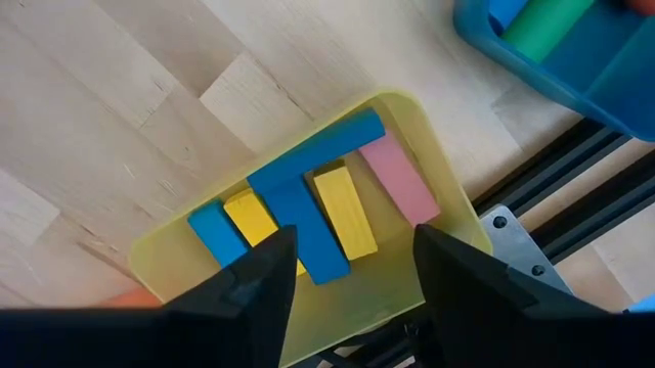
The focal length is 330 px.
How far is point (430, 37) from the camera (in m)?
0.208
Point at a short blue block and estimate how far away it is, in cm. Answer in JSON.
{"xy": [218, 230], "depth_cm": 24.1}
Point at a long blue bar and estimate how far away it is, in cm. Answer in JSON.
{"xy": [306, 163], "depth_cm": 20.6}
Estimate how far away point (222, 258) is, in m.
0.250
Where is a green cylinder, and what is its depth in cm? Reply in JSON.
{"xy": [549, 24], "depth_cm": 17.9}
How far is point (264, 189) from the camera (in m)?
0.214
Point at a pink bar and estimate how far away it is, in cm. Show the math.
Position in the image: (398, 179)
Edge pixels: (385, 191), (416, 170)
Apparent size = √((416 − 385)² + (191 − 170)²) = 37 px
Physical size ≈ 2.5 cm
Depth = focal length × physical size ÷ apparent size = 330 × 2.5 ÷ 37 = 22.3 cm
